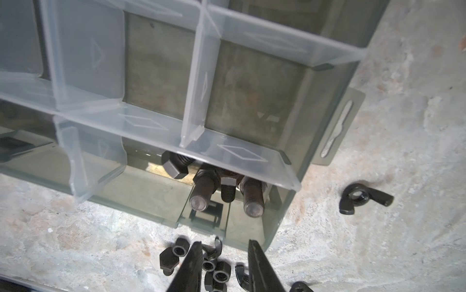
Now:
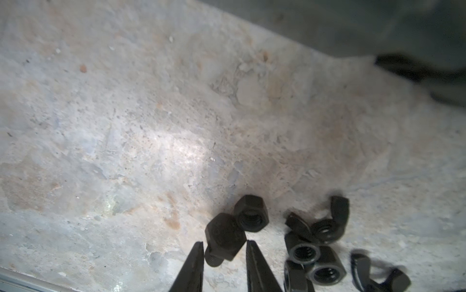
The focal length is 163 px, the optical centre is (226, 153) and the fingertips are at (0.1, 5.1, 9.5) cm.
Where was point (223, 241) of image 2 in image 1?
[165, 262]
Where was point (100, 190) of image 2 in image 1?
[109, 238]
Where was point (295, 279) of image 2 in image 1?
[207, 280]
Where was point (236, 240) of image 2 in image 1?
[173, 261]
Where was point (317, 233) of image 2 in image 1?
[210, 255]
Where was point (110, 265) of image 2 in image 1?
[115, 279]
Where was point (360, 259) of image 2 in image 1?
[238, 267]
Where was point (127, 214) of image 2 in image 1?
[123, 250]
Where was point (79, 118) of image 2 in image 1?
[99, 208]
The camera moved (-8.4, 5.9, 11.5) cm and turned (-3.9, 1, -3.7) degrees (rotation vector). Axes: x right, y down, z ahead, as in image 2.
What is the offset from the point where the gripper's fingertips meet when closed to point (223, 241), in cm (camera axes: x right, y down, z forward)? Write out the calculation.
Same point in image 1: (165, 262)
Lens distortion: small
With the camera's turn undone = (165, 262) rotated by (3.9, -1, 3.7) degrees = (158, 243)
Disparity in x = 158 - 223 = -65 px
Pixels from centre = 158 - 226 = -68 px
Depth = (focal length · move right - pixels from centre · move ahead) / disparity = (163 · (-8.4) - (-68) · 11.5) / (-65) = (-1369.2 - (-782)) / (-65) = -587.2 / (-65) = 9.0 cm
Right of the camera ≈ -0.2 cm
Down from the camera ≈ 4.5 cm
From the fingertips = (right, down, depth) - fingertips = (-0.2, 4.5, 9.0) - (0.1, 5.1, 9.5) = (-0.3, -0.6, -0.5) cm
Between the fingers? yes
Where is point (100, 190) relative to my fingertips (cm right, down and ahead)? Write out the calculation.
Same point in image 1: (109, 238)
Lens distortion: small, but non-square pixels can throw off triangulation
Depth by eye ≈ 11.6 cm
Right of the camera ≈ -9.0 cm
Down from the camera ≈ 2.4 cm
From the fingertips = (right, down, depth) - fingertips = (-9.0, 2.4, 11.6) - (0.1, 5.1, 9.5) = (-9.1, -2.7, 2.1) cm
Between the fingers? no
